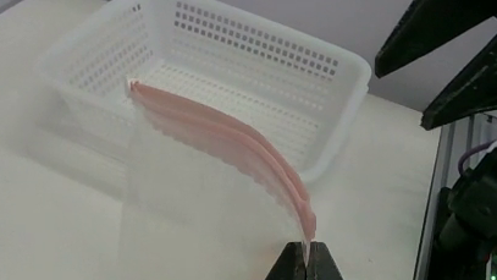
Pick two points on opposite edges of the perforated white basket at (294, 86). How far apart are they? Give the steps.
True span ≈ 35.2 cm
Opposite edges: (63, 38), (347, 132)
Span in the image = sqrt((347 - 63)^2 + (132 - 38)^2) = 299 px
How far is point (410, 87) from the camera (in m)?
0.790
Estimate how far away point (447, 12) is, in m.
0.236
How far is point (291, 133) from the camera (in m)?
0.675
